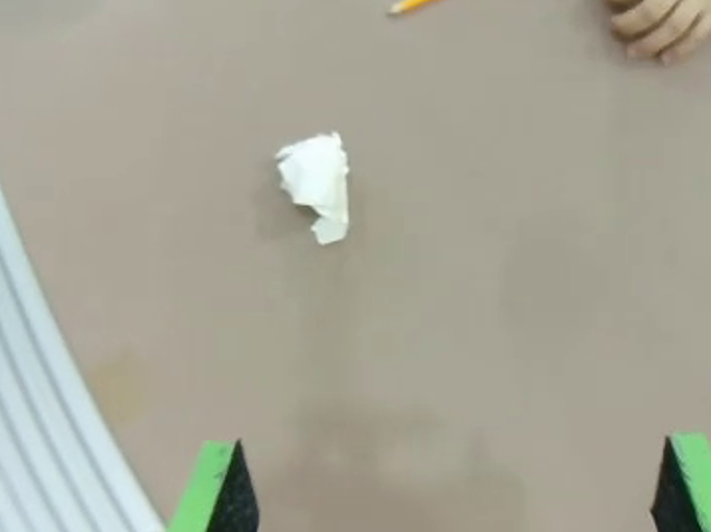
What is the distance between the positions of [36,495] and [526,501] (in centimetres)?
42.4

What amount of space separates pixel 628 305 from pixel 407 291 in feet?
0.50

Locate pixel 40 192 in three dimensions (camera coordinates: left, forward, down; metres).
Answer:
(0.237, 0.506, -0.053)

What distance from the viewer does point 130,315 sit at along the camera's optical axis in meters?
0.48

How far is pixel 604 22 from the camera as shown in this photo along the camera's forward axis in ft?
1.75

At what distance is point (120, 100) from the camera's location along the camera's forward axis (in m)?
0.52

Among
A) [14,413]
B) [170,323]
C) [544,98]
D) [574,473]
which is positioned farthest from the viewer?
[14,413]

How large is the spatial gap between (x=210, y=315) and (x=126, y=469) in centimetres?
19.7

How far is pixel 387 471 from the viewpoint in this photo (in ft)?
1.48

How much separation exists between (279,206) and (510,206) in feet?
0.53

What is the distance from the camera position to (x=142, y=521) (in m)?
0.57

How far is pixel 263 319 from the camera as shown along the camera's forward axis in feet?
1.57

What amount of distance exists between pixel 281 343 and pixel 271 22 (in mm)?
246

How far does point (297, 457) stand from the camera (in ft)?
1.49

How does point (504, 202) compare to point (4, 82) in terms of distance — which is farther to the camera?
point (4, 82)

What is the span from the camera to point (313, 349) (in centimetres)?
47.1

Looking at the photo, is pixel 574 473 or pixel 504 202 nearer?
pixel 574 473

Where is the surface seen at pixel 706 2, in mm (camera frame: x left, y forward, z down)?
(-264, 483, -204)

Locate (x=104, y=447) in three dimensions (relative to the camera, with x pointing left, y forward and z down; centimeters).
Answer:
(21.9, 58.7, 15.4)

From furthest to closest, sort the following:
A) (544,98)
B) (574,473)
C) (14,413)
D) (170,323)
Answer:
(14,413)
(544,98)
(170,323)
(574,473)

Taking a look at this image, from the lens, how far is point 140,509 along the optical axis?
0.57 meters

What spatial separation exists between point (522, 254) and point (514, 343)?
63 millimetres

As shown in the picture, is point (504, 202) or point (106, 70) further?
point (106, 70)
